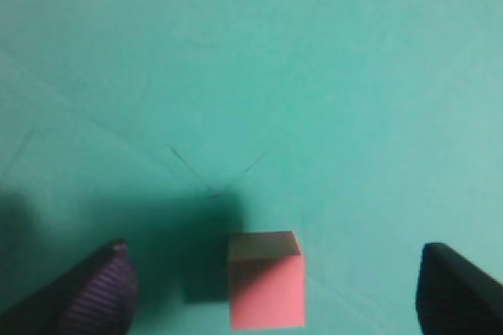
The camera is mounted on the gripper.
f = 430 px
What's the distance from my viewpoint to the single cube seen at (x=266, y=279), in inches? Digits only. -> 6.8
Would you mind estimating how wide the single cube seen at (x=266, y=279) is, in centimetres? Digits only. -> 3.1
